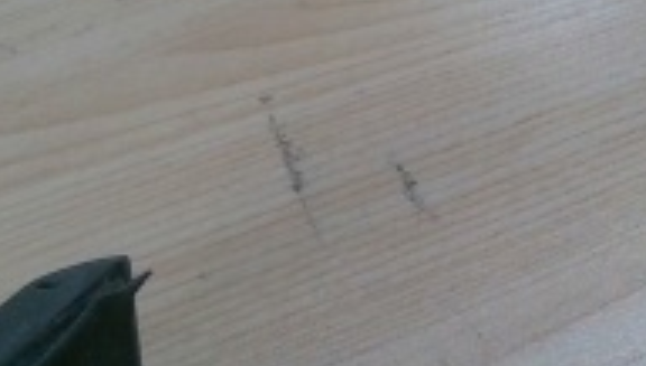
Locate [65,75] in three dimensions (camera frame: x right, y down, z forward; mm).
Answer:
(-62, -26, 187)

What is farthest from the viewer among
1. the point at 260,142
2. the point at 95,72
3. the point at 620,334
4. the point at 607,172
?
the point at 95,72

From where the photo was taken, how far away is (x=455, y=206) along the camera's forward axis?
145mm

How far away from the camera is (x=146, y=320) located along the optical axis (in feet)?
0.466

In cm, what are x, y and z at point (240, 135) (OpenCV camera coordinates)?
(-1.8, -1.0, 16.6)

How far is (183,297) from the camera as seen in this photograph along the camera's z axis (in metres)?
0.143

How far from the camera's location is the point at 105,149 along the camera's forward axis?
6.71 inches

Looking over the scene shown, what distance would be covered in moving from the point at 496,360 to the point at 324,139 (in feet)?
0.205

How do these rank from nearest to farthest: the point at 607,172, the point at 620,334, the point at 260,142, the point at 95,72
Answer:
1. the point at 620,334
2. the point at 607,172
3. the point at 260,142
4. the point at 95,72

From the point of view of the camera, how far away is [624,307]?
126mm

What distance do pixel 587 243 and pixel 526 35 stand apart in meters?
0.057

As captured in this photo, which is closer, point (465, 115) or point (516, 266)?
point (516, 266)

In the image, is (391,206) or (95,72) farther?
(95,72)

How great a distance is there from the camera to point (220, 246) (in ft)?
0.489

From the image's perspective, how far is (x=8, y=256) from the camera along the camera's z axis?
0.516 feet

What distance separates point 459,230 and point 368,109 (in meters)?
0.038

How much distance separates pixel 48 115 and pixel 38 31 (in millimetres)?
31

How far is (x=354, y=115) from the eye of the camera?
0.163 meters

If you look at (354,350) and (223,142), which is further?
(223,142)

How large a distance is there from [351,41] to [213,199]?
2.04 inches

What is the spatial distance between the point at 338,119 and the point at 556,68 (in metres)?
0.050

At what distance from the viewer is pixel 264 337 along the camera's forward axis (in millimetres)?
135

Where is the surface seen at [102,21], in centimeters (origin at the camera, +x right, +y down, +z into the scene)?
(-5.6, -4.1, 19.8)
